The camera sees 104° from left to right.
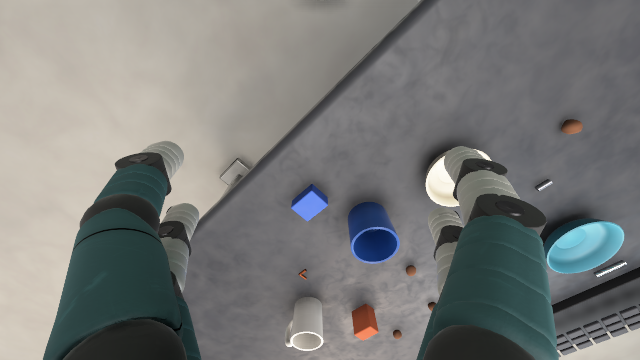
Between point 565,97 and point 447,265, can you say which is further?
point 565,97

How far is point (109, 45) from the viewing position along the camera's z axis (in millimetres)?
976

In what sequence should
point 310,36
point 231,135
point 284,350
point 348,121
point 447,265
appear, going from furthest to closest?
1. point 231,135
2. point 310,36
3. point 284,350
4. point 348,121
5. point 447,265

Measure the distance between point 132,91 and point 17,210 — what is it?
3.401ft

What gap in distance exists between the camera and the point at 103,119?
43.86 inches

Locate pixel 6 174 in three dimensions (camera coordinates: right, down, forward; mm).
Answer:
(-1560, -27, 1244)

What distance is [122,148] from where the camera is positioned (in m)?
1.179

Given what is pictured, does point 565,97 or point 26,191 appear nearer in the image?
point 565,97

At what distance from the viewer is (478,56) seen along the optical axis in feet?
1.088

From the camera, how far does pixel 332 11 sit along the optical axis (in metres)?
0.925

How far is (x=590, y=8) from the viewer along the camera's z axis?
12.08 inches

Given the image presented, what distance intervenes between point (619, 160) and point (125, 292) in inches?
24.91

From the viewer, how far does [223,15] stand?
930 mm

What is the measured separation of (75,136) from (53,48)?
36.8 centimetres

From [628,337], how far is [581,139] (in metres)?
2.789

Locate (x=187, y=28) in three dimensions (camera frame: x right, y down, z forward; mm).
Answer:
(-503, -576, 950)

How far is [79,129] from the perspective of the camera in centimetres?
113.5

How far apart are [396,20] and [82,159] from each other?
154.1cm

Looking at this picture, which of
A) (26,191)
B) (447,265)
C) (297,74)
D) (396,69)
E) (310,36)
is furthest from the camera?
(26,191)

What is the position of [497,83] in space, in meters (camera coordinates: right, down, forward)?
(0.247, -0.134, 0.348)

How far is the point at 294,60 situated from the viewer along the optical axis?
39.45 inches

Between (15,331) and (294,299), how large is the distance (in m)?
2.714

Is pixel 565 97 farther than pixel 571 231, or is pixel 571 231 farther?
pixel 571 231
